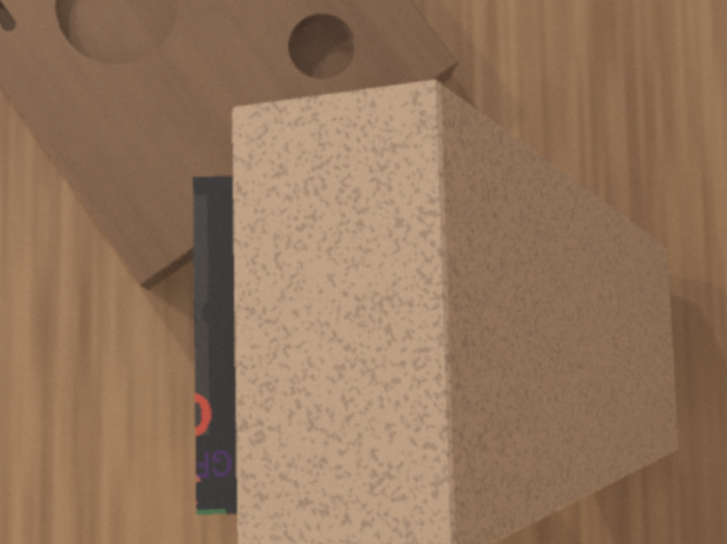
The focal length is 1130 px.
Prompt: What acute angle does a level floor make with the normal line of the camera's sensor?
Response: Approx. 84°

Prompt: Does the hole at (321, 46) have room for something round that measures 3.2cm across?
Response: No

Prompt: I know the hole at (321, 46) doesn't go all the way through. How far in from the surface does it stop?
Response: Approx. 0.8cm

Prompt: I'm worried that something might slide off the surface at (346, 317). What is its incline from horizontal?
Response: Approx. 25°

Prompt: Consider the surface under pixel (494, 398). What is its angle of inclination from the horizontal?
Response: Approx. 65°

